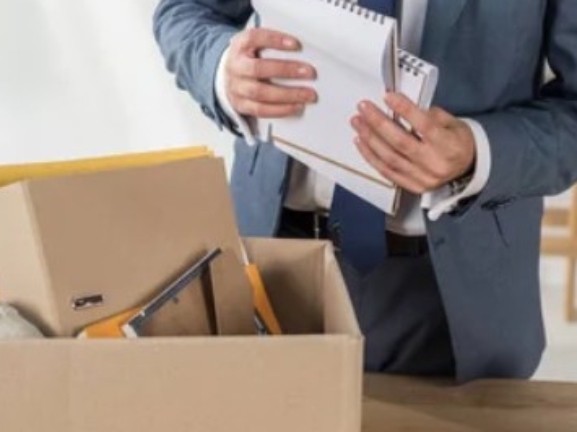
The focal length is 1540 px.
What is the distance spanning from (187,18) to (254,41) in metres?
0.37

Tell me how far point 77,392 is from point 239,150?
81cm

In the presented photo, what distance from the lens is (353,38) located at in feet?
4.89

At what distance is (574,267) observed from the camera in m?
4.07

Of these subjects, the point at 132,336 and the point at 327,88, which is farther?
the point at 327,88

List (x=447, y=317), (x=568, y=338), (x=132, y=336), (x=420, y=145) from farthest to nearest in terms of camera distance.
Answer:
(x=568, y=338) > (x=447, y=317) > (x=420, y=145) > (x=132, y=336)

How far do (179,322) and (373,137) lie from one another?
1.04 feet

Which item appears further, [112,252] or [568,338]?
[568,338]

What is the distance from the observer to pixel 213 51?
182 centimetres

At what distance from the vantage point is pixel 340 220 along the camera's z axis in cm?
185

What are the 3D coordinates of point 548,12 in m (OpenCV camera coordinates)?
(0.31, -0.25, 1.86)

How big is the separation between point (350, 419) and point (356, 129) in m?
0.41

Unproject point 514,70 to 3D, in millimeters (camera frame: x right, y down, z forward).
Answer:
(272, -175, 1855)

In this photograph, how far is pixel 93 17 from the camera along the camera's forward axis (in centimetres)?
424

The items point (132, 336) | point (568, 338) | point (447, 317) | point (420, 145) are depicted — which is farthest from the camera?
point (568, 338)

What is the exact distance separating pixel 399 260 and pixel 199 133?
2.40 metres

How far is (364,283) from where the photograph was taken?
1921 millimetres

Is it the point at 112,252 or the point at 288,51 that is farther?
the point at 288,51

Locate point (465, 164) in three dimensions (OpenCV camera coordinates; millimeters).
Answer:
(188, -54, 1637)

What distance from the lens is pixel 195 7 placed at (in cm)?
201

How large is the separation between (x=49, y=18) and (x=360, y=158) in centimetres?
276

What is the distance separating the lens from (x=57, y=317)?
1.29 meters

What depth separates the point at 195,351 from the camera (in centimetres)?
122
